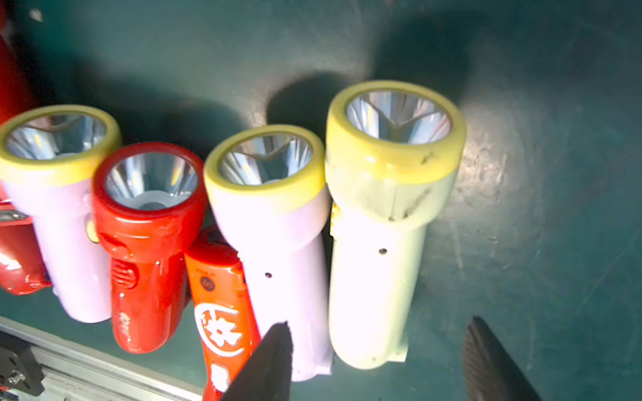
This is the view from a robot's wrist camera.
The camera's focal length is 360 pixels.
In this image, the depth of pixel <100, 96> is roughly 0.19 metres.
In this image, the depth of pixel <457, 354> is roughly 0.20 metres.
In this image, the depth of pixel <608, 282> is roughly 0.15 metres.
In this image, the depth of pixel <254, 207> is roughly 0.14 metres.
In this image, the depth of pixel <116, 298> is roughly 0.21 metres.
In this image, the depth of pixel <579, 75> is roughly 0.11 metres.
